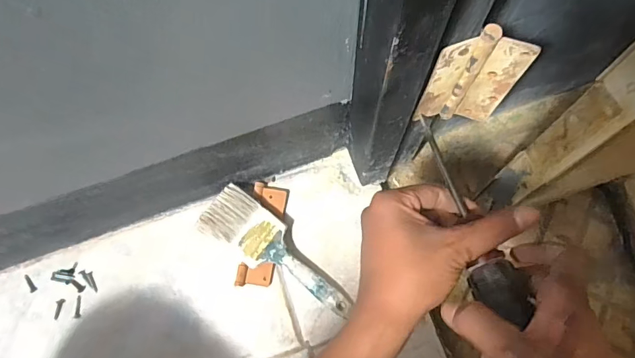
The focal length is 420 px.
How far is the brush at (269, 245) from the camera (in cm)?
48.9
